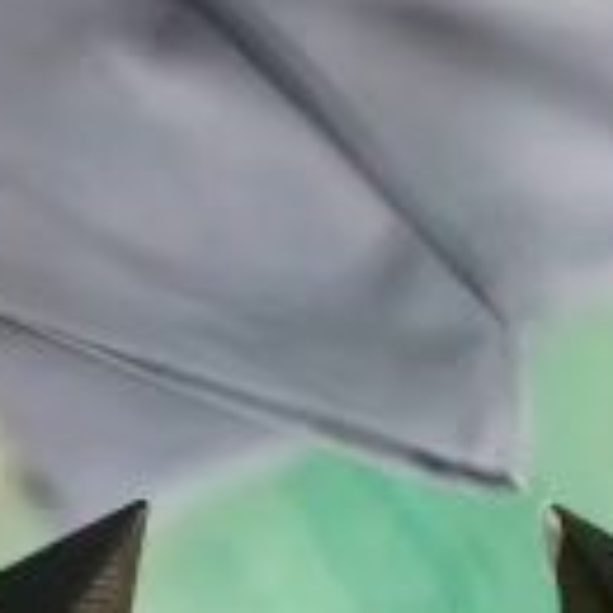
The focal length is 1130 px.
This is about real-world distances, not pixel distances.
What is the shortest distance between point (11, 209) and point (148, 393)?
2.13 inches

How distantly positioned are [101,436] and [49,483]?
0.053ft

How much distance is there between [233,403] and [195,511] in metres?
0.030

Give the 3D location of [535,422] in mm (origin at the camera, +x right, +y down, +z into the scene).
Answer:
(63, 32, 310)

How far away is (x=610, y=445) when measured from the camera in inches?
12.71

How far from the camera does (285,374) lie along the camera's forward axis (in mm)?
275

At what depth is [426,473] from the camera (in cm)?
30.2

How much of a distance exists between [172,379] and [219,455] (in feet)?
0.081

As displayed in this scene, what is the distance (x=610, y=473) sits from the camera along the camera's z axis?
32.6 cm

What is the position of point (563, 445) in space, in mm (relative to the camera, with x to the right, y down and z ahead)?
(73, 39, 317)

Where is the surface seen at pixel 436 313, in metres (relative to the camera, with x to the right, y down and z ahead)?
(0.033, 0.002, 0.285)

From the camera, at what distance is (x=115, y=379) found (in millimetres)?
262

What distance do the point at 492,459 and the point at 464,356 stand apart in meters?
0.034

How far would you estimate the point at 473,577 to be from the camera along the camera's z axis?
31.9cm

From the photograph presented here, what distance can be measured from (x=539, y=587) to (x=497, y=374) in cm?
7.5

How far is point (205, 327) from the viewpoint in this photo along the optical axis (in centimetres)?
26.3

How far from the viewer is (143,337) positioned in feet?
0.849

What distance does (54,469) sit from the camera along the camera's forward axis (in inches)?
10.37
